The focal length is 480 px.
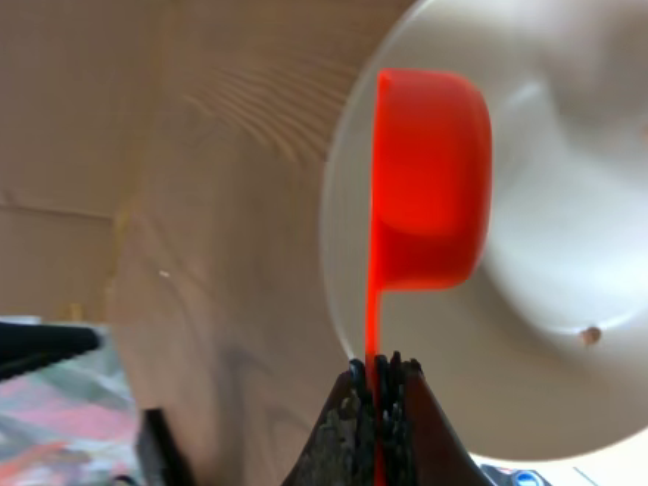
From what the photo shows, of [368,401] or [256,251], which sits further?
[256,251]

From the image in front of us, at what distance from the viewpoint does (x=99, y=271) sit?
3.010 feet

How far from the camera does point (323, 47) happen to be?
0.421 metres

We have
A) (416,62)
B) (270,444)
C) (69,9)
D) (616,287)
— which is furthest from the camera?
(69,9)

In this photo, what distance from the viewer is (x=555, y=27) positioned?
0.166 m

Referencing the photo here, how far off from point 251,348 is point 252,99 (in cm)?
26.2

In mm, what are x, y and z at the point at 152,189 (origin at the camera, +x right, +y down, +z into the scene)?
(-265, -84, 769)

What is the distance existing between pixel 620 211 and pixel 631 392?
66mm

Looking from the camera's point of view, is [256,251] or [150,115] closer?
[256,251]

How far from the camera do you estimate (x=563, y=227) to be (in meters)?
0.186

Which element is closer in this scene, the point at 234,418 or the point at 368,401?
the point at 368,401

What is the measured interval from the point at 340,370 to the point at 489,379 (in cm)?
18.7

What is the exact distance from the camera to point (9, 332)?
0.220 meters

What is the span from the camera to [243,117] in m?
0.534

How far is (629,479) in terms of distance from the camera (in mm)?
177

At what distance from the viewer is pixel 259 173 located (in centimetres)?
49.2

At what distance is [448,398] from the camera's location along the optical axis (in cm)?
17.5

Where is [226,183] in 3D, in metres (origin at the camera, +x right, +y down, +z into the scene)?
(-0.110, -0.068, 0.556)

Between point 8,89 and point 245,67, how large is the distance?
16.68 inches

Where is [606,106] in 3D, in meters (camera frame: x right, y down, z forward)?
(0.109, -0.053, 0.175)

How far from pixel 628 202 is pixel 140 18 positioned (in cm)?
81.2

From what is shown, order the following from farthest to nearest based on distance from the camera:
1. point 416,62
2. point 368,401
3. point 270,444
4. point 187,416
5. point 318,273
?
point 187,416
point 270,444
point 318,273
point 416,62
point 368,401

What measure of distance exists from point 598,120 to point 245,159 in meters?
0.395
